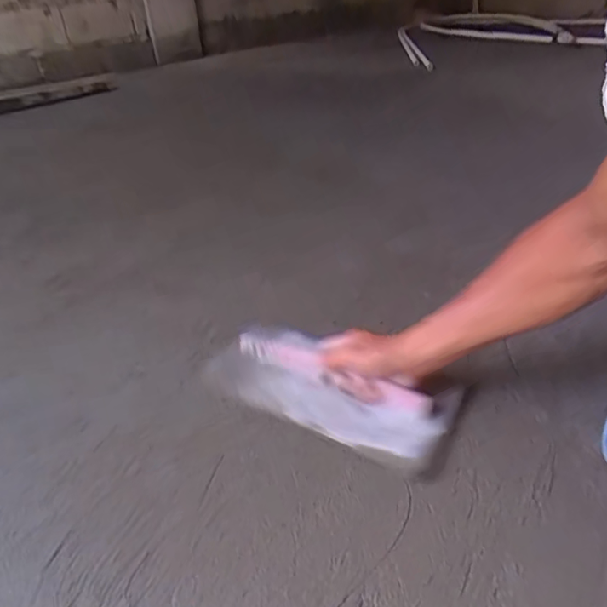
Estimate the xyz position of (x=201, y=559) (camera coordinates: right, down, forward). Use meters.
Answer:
(-0.100, 0.250, 0.489)

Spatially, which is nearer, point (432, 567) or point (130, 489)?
point (432, 567)

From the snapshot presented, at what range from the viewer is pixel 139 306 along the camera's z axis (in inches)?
36.22

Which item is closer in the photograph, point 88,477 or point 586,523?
point 586,523

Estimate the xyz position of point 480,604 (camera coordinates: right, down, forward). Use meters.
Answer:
(0.155, 0.263, 0.439)

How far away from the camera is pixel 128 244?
41.49 inches

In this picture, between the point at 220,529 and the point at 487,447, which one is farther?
the point at 487,447

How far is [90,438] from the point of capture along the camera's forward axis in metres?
0.62

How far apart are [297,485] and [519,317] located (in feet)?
0.96

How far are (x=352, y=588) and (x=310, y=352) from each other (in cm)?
29.0

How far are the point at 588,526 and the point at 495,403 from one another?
0.17 m

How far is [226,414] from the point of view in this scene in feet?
2.09

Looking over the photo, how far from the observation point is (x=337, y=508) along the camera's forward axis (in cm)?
51.9

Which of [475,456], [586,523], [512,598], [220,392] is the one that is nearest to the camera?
[512,598]

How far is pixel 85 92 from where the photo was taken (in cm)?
248.5

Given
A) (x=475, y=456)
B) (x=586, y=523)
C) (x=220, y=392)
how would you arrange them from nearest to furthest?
(x=586, y=523) < (x=475, y=456) < (x=220, y=392)

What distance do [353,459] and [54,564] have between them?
12.58 inches

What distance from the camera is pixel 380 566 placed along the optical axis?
469 millimetres

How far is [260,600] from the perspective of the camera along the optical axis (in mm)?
453

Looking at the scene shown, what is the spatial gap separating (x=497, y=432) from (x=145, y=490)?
0.41 metres

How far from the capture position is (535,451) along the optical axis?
1.827 feet

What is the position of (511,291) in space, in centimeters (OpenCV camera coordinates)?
(20.5, -1.2, 49.5)

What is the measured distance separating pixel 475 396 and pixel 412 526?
198 mm
